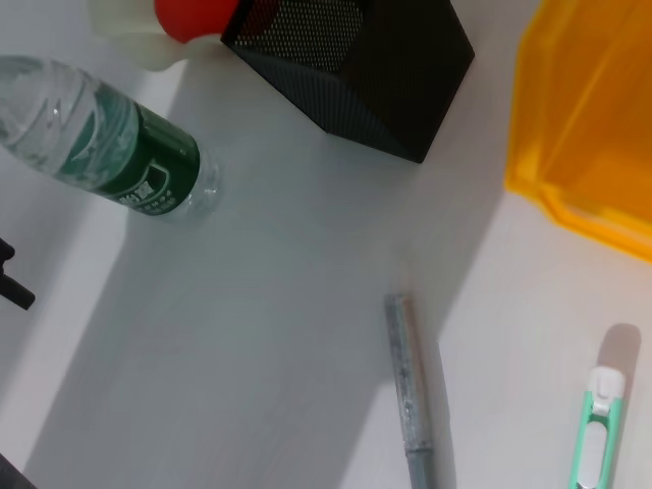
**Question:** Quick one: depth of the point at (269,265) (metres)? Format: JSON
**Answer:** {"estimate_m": 0.378}

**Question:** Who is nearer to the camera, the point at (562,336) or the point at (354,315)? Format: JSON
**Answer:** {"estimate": "point at (562,336)"}

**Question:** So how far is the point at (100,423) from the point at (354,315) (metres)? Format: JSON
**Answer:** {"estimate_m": 0.190}

